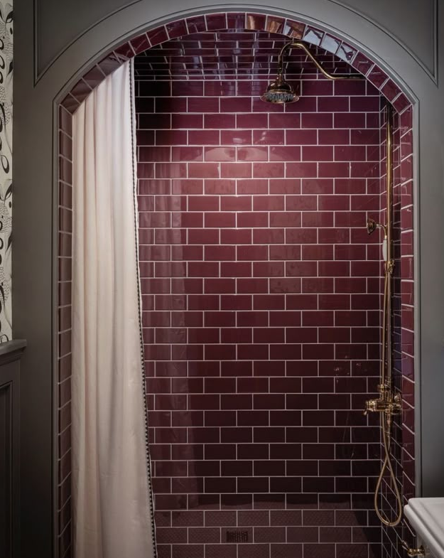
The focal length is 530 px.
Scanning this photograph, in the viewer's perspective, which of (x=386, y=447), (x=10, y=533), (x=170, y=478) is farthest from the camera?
(x=170, y=478)

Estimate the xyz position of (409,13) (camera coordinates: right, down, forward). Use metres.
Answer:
(0.70, -0.99, 1.96)

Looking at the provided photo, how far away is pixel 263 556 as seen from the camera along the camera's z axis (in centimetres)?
274

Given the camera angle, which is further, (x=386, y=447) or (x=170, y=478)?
(x=170, y=478)

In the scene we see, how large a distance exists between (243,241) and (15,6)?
1.43 meters

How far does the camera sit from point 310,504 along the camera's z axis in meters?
2.73

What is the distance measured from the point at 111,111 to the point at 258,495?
2013 millimetres

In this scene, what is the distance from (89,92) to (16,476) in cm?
148

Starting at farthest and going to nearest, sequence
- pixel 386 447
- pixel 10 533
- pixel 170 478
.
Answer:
1. pixel 170 478
2. pixel 386 447
3. pixel 10 533

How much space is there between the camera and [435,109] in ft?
6.38

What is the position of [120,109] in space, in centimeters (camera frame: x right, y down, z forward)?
(-42, -69, 217)

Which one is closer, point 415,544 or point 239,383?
point 415,544

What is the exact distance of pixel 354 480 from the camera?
2.71 metres

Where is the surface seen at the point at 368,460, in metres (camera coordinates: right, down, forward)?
(0.76, 0.95, 2.71)

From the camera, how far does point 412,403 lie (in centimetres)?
197

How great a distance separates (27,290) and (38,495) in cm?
75

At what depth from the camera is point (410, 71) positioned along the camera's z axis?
77.0 inches

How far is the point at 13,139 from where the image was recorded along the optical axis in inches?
77.6

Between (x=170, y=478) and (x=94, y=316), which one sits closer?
(x=94, y=316)

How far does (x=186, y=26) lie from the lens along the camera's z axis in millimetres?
2025

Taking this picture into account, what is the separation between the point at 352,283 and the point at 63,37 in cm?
174

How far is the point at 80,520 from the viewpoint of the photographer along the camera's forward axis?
2051 mm

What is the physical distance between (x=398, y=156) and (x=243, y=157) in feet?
2.70
